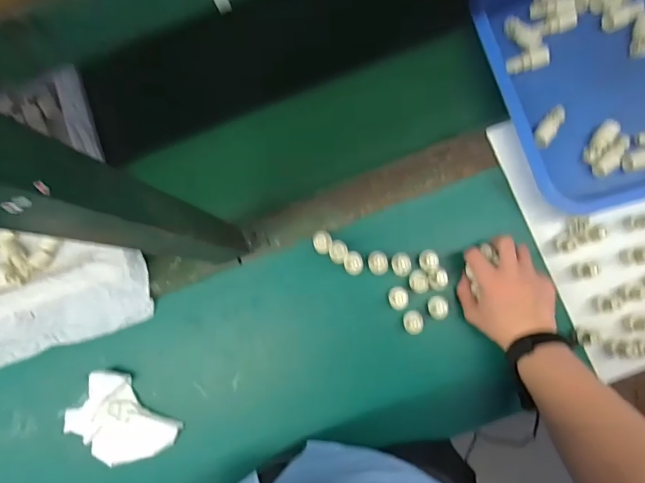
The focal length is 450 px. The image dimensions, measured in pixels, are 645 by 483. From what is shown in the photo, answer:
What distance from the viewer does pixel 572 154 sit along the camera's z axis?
1.870ft

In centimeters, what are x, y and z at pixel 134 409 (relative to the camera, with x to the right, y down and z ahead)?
(-24.9, 22.2, 59.0)

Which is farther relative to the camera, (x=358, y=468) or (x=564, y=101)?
(x=564, y=101)

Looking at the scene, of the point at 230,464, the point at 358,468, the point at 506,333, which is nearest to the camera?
the point at 358,468

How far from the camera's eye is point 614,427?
14.36 inches

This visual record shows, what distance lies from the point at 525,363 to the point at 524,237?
0.181 metres

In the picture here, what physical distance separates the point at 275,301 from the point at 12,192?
1.376 feet

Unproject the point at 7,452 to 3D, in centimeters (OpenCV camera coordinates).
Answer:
(-43.8, 29.4, 62.2)

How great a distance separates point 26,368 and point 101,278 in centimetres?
17.5

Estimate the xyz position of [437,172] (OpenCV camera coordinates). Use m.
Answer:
(0.155, -0.092, 0.599)

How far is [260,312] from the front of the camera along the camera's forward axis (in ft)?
1.980

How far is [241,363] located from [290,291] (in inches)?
4.52

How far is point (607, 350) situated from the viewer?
0.552 metres

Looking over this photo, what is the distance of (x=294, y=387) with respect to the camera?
0.592m

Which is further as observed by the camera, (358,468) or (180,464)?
(180,464)

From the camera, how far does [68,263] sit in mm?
602

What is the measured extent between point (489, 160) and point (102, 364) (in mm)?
593

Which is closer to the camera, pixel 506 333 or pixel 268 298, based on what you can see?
pixel 506 333

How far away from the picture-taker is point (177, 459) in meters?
0.590

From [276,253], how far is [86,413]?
0.332m

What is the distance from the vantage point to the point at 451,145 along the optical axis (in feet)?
1.974

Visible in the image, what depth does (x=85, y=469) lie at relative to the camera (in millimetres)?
603

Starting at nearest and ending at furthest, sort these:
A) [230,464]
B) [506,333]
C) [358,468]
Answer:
[358,468]
[506,333]
[230,464]
